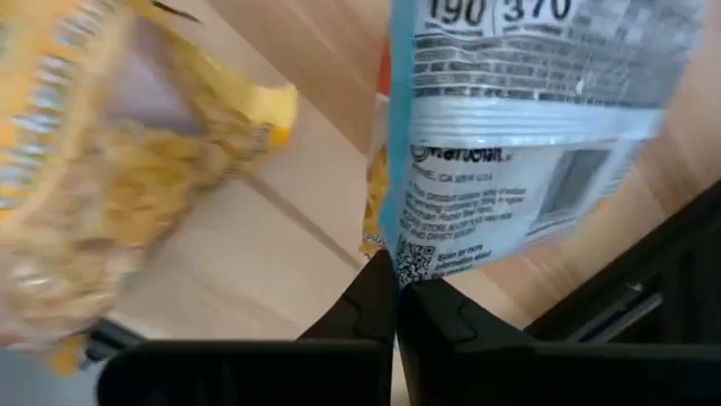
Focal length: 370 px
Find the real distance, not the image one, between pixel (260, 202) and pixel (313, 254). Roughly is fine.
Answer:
about 35 millimeters
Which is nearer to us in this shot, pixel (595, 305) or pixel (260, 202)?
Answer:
pixel (260, 202)
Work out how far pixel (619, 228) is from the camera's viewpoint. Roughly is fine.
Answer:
about 192 millimeters
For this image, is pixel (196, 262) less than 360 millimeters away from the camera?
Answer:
yes
